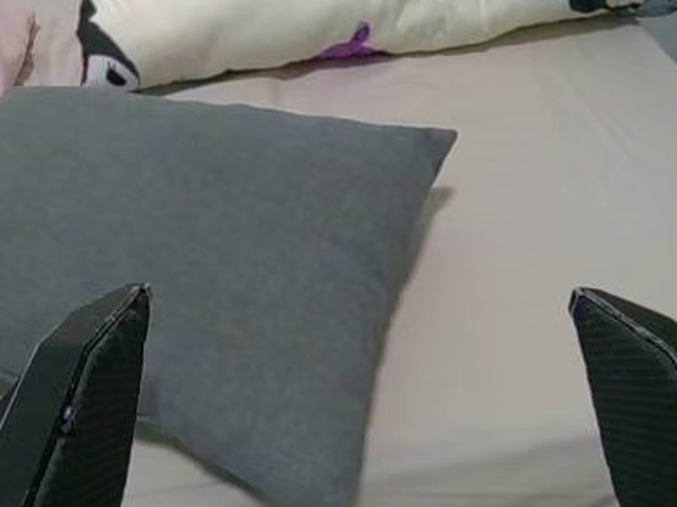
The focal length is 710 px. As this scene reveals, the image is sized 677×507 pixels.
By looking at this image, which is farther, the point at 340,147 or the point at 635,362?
the point at 340,147

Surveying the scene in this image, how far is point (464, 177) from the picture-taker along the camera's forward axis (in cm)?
62.2

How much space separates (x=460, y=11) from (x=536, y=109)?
0.417 feet

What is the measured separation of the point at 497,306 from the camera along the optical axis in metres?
0.526

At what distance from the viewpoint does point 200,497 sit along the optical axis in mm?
443

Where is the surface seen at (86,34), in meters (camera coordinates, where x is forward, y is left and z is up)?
(0.663, 0.244, 0.212)

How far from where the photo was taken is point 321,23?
682 mm

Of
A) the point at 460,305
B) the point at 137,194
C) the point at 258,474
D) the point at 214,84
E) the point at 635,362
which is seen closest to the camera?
the point at 635,362

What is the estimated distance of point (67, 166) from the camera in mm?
469

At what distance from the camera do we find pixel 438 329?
512mm

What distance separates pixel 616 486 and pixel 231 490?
1.228 ft

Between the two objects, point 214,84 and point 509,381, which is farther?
point 214,84

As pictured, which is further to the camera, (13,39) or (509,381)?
(13,39)

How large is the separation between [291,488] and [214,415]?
0.188 feet

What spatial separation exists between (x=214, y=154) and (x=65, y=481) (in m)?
0.406

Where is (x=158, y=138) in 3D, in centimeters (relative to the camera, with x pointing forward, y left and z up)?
(47.9, 12.4, 7.9)

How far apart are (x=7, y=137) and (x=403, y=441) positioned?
35.0 cm

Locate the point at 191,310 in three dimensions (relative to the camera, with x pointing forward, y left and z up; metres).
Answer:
(0.408, 0.085, -0.033)

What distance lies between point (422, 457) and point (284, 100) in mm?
389

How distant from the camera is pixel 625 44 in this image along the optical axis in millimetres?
754

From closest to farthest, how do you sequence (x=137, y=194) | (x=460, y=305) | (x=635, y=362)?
(x=635, y=362) → (x=137, y=194) → (x=460, y=305)

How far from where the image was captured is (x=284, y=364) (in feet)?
1.309

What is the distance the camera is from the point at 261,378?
395 millimetres
